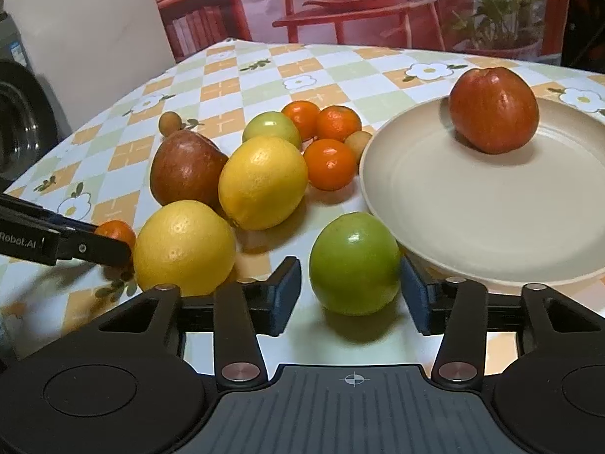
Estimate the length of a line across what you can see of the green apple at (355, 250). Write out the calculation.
Physical span: about 4.4 cm
Endpoints: (351, 316), (358, 211)
Span in the image = sqrt((358 - 351)^2 + (316 - 211)^2) = 105 px
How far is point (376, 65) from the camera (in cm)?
44.3
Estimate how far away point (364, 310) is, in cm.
14.4
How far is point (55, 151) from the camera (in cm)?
41.7
